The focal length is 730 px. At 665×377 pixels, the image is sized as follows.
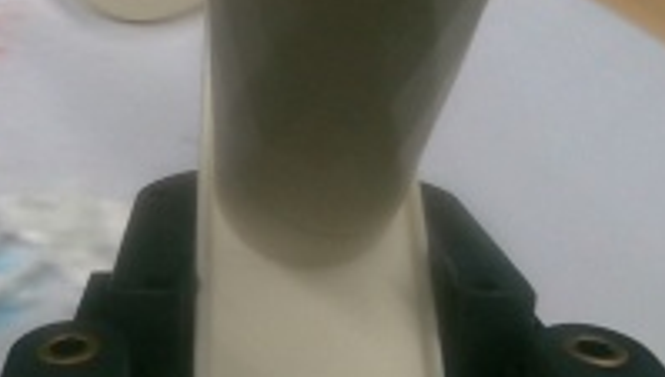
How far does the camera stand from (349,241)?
0.299 ft

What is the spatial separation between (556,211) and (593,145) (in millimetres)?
55

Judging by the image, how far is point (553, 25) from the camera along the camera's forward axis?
1.412 feet

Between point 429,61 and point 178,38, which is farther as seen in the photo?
point 178,38

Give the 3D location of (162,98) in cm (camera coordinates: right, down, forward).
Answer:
(-7.7, -4.0, 32.0)

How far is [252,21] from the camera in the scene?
6.8 centimetres

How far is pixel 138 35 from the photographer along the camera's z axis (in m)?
0.345

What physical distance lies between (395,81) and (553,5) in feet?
1.322

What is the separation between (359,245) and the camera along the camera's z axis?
0.091 m

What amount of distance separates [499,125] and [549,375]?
0.976 ft

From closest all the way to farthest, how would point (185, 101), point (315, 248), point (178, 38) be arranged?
point (315, 248) < point (185, 101) < point (178, 38)

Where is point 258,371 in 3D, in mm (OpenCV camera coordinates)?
(-8, 20, 80)

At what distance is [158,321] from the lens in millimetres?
77

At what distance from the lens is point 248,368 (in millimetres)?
80

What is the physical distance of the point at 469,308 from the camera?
0.082 metres

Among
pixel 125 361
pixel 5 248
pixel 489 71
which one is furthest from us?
pixel 489 71

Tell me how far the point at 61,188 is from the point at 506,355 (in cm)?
22.9

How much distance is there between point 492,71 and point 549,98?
3.1cm

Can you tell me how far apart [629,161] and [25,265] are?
277 mm

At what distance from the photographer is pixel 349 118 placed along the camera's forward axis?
0.075m

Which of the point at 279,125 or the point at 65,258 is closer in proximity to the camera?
the point at 279,125

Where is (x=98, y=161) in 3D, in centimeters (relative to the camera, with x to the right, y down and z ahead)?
(-9.6, -1.1, 28.7)

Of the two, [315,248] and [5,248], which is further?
[5,248]
